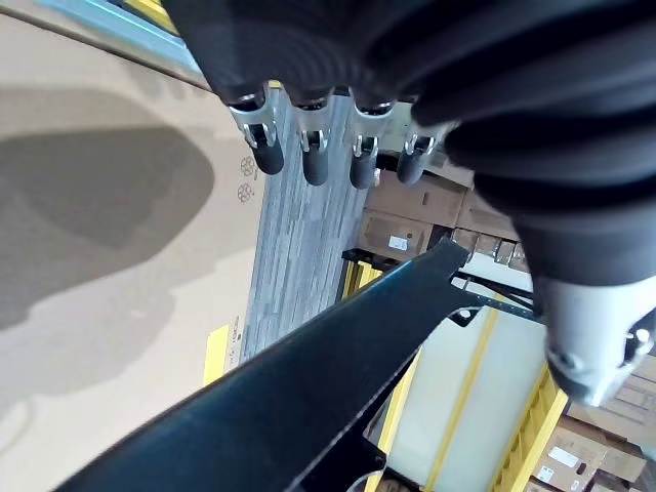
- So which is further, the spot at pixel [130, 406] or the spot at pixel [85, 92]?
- The spot at pixel [130, 406].
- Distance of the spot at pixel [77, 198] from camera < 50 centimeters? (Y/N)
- Y.
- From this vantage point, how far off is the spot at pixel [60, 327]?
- 24.4 centimeters.
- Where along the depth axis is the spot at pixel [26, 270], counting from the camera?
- 21.3 centimeters.
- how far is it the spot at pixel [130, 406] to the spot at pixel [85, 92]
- 28.8 centimeters.
